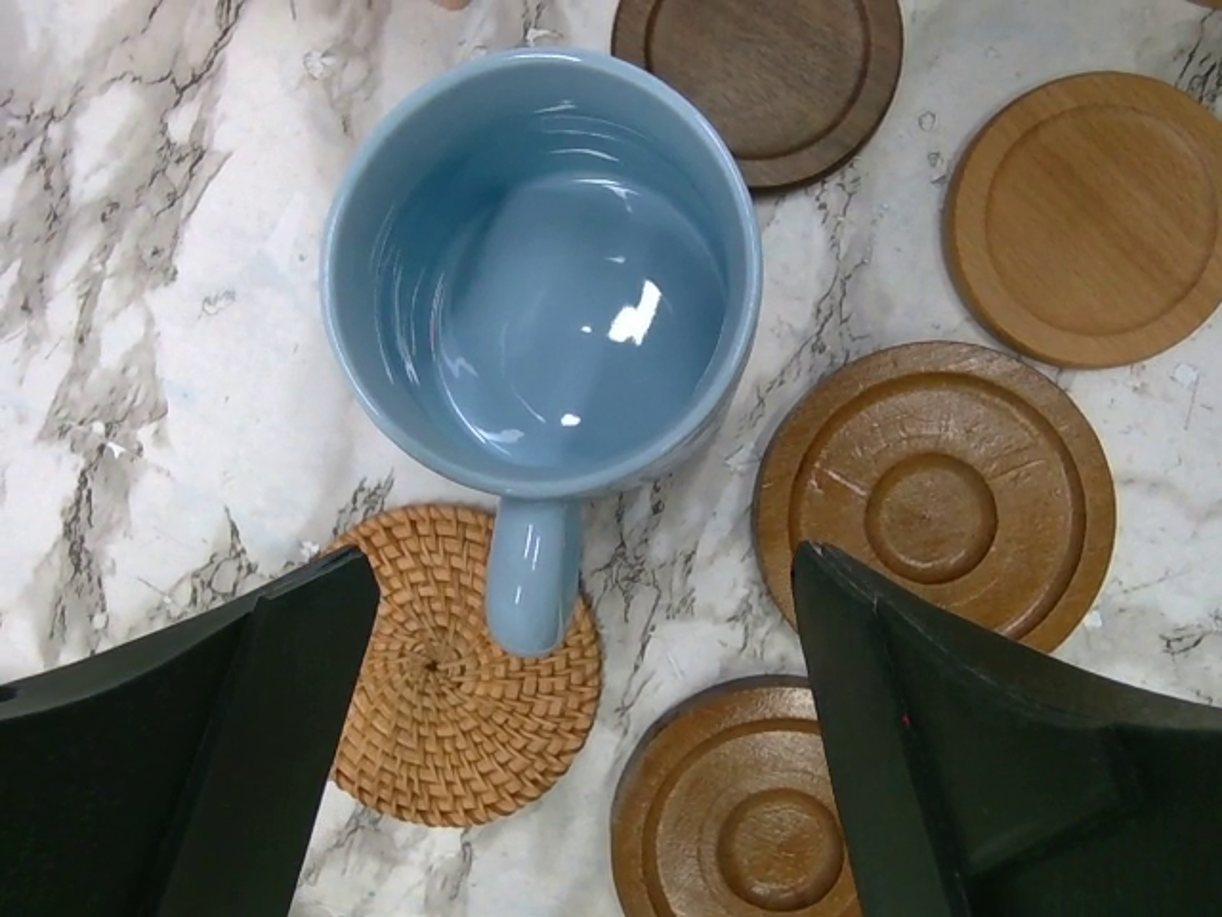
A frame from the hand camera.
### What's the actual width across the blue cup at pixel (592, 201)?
8.6 cm.

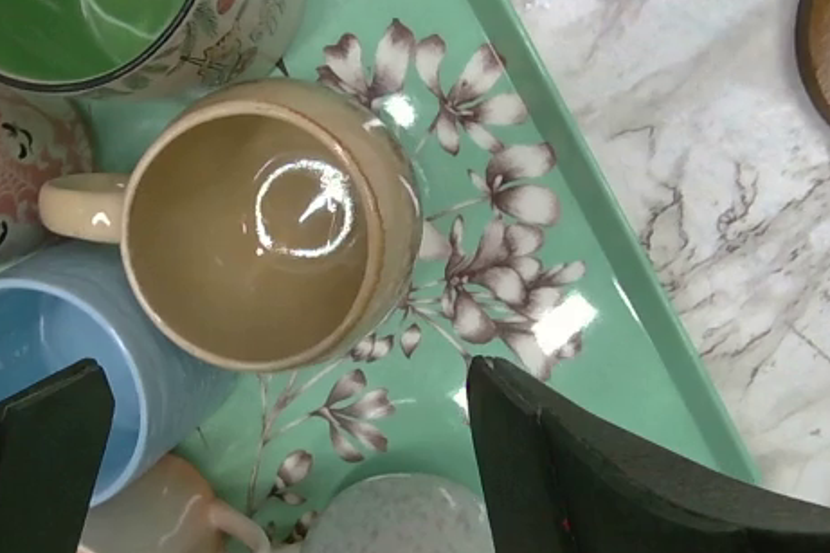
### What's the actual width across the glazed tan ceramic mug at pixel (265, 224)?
9.9 cm.

